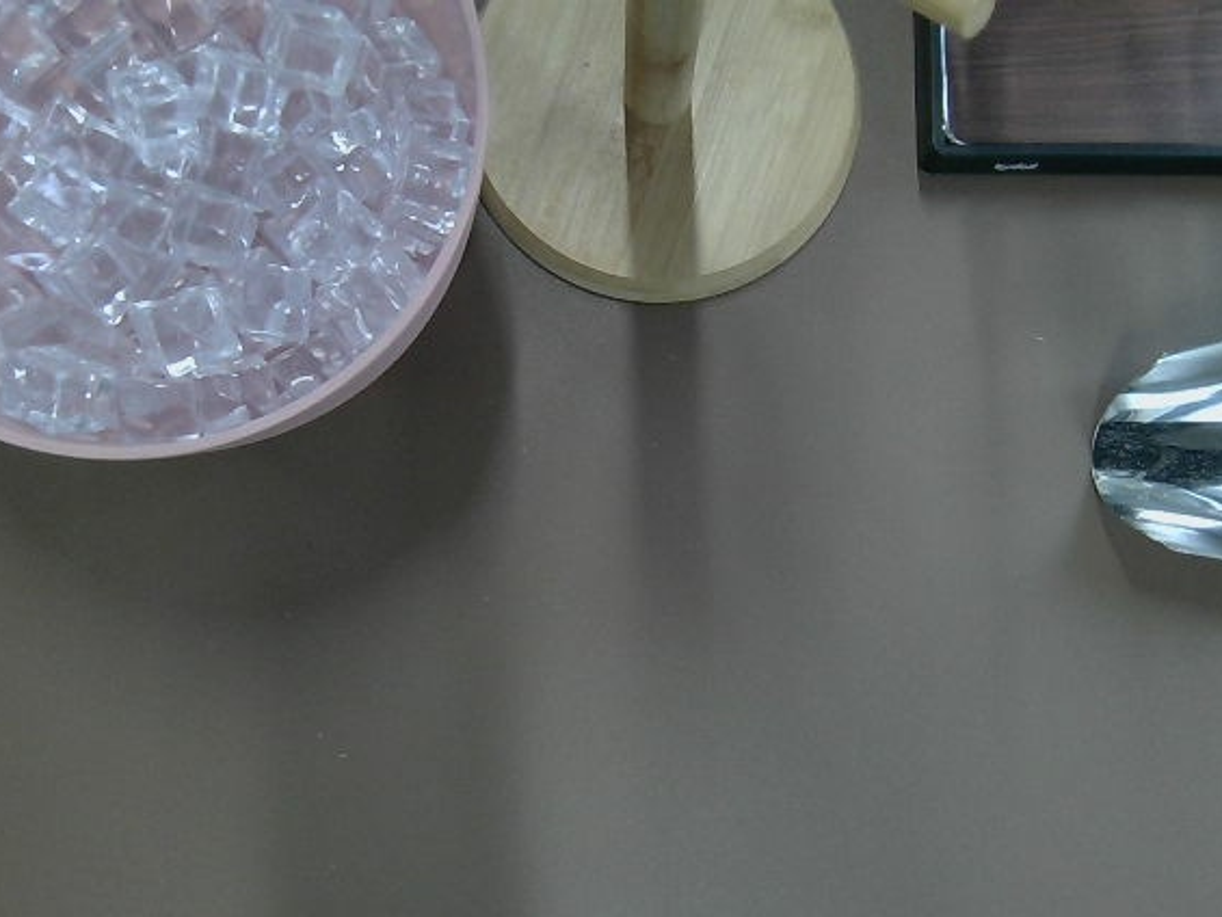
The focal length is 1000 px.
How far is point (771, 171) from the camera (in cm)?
37.3
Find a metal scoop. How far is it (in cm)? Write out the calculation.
Location: (1216, 457)
Opposite edges: (1196, 349), (1196, 554)
Size in the image = 554 - 349 = 205 px
True size ~ 7.5 cm
Distance from the camera = focal length * true size / size in the image = 1000 * 7.5 / 205 = 36.6 cm
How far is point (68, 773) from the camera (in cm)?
36.0
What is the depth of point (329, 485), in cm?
37.1
